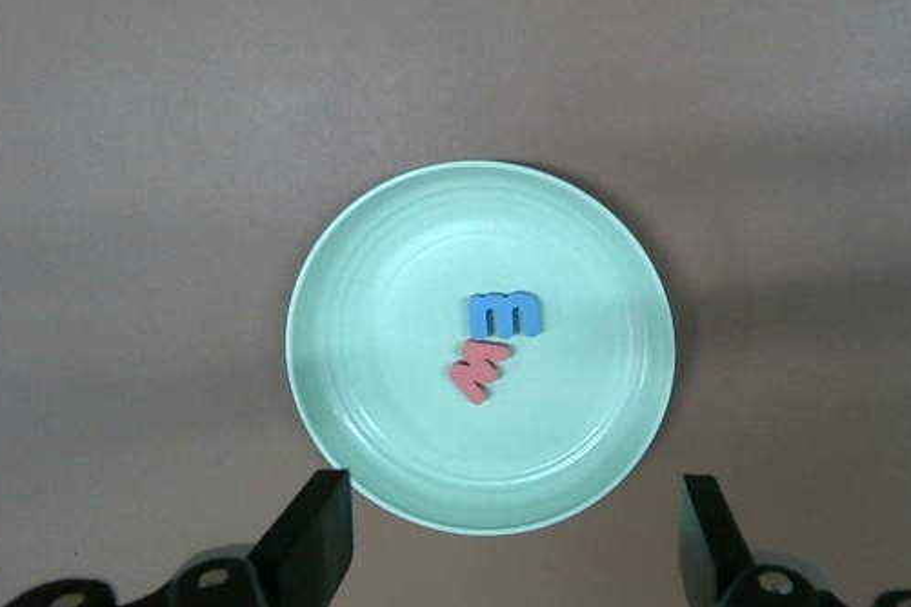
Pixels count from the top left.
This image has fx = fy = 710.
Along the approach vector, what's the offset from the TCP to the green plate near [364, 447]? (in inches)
8.6
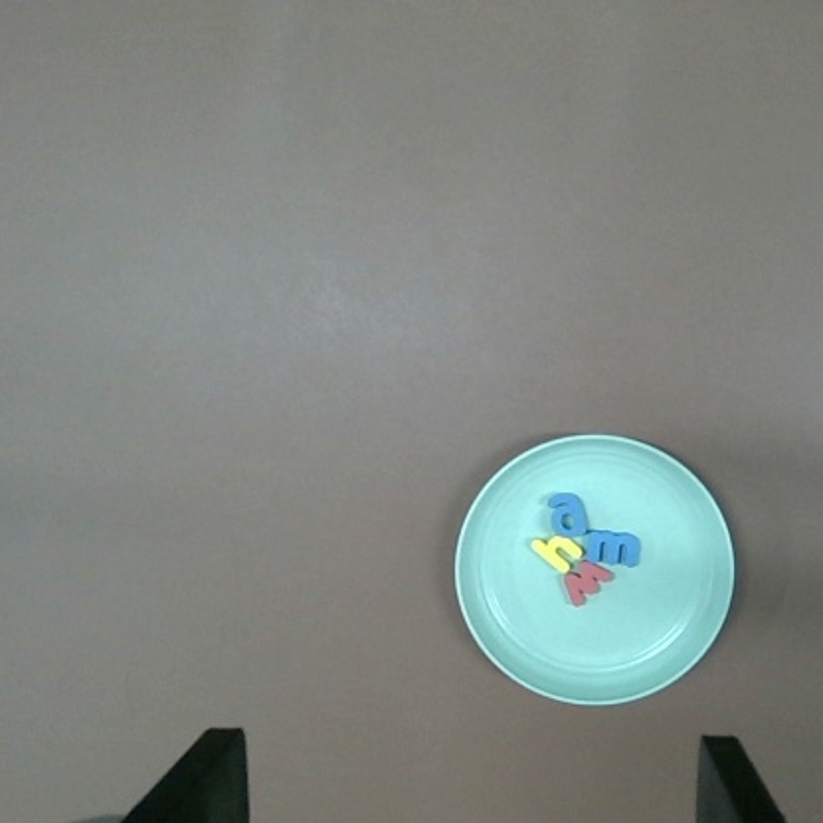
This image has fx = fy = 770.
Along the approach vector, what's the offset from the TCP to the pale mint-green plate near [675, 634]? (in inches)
15.8
